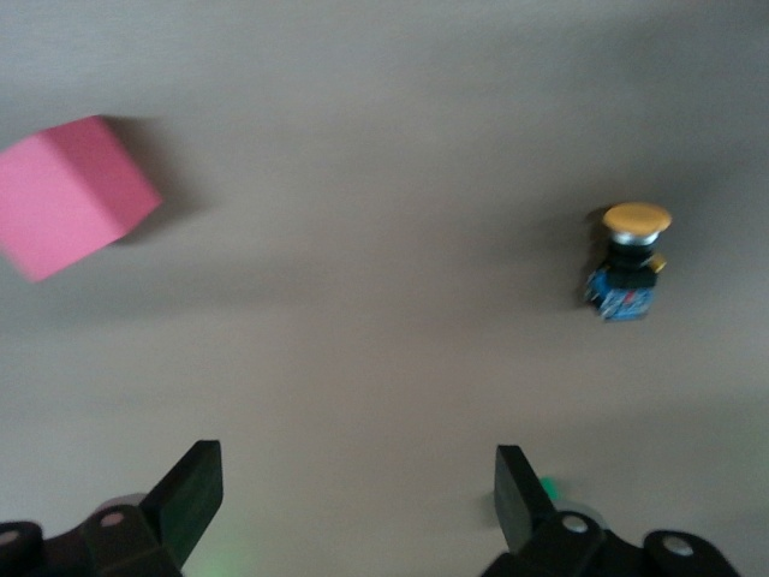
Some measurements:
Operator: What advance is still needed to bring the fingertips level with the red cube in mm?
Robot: ~74 millimetres
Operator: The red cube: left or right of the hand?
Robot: left
